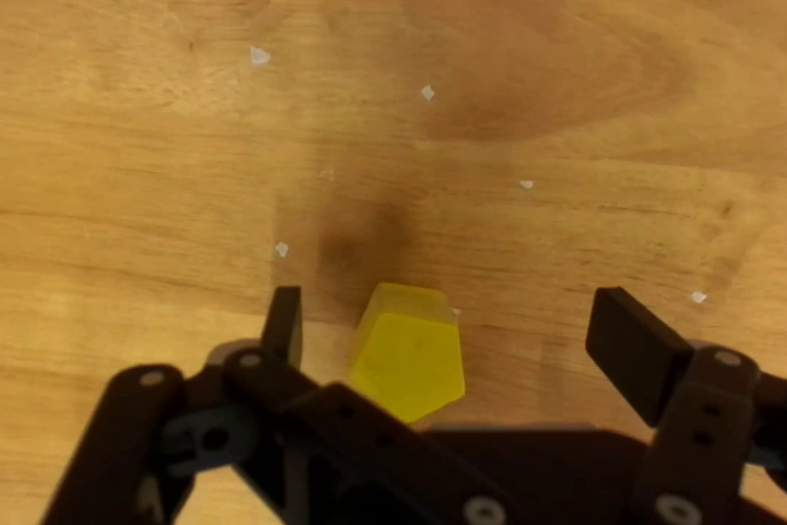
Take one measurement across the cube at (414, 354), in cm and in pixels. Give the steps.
Physical size ≈ 3.6 cm
Endpoints: (356, 347), (462, 361)
Apparent size = √((462 − 356)² + (361 − 347)²) = 107 px
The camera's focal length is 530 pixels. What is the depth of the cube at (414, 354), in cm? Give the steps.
Distance from the camera = focal length × physical size ÷ apparent size = 530 × 3.6 ÷ 107 = 17.8 cm
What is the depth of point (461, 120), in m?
0.198
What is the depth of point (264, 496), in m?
0.108
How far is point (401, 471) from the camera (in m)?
0.075
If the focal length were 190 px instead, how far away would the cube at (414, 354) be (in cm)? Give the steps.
Distance from the camera = focal length × physical size ÷ apparent size = 190 × 3.6 ÷ 107 = 6.4 cm
